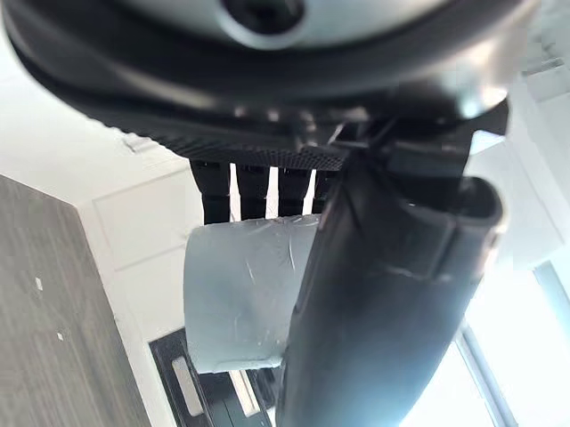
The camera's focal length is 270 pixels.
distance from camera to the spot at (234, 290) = 11 cm
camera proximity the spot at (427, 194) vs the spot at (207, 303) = The spot at (427, 194)
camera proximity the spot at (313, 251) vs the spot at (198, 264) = The spot at (313, 251)
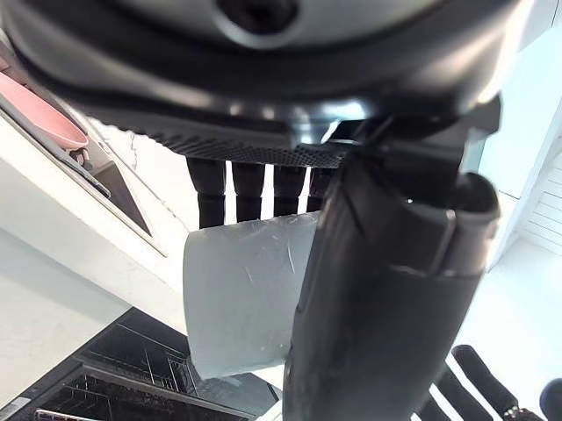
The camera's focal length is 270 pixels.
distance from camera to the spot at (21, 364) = 27 cm
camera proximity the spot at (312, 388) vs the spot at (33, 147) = The spot at (312, 388)
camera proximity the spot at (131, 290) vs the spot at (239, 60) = The spot at (239, 60)
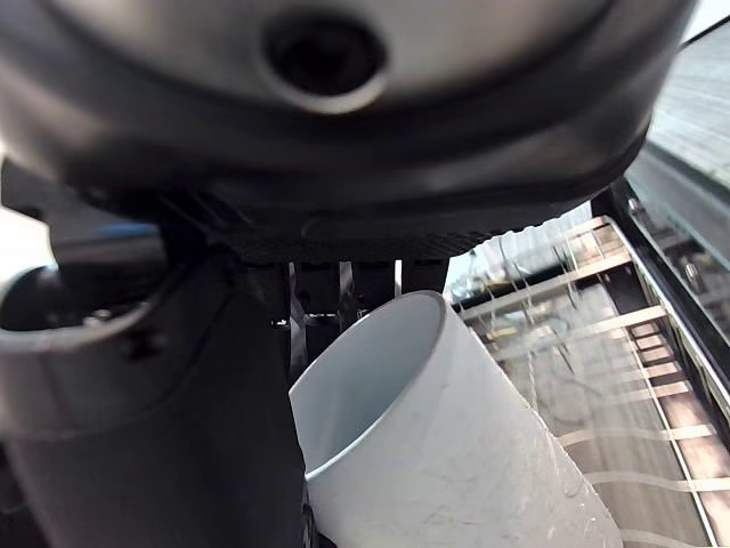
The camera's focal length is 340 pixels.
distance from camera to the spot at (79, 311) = 4 cm
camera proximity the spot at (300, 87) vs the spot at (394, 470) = The spot at (300, 87)
